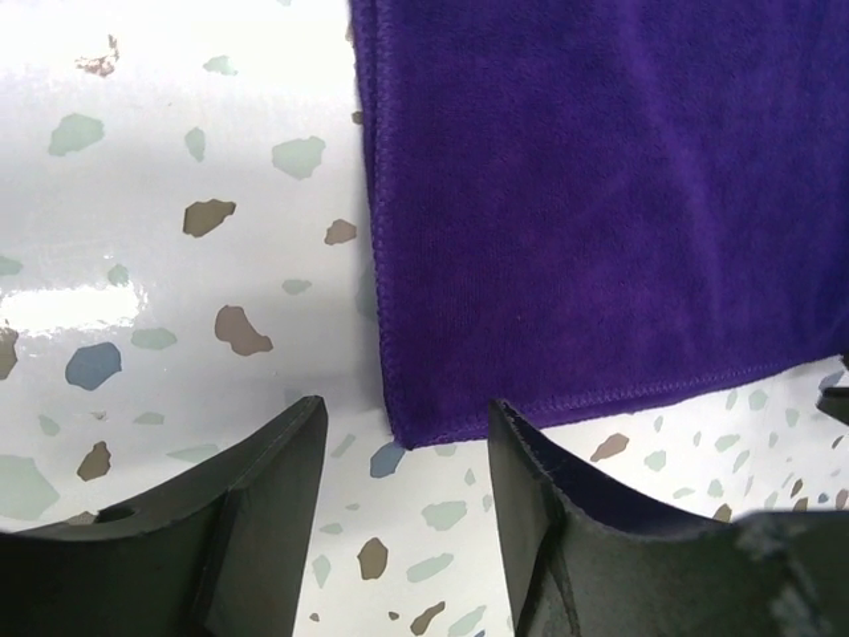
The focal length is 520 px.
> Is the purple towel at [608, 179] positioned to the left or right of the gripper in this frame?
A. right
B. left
A.
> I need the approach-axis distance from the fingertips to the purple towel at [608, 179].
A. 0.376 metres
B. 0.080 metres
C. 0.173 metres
B.
